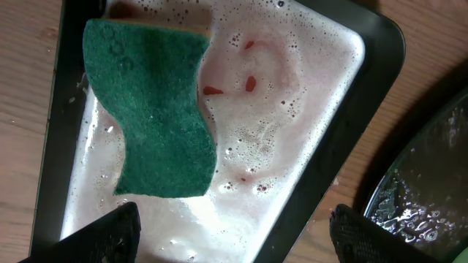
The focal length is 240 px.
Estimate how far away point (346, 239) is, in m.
0.084
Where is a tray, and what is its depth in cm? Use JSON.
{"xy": [300, 139], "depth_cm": 20.3}
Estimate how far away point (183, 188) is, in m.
0.174
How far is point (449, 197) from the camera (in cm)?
24.5
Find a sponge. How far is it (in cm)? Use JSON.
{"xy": [158, 109], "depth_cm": 14.7}
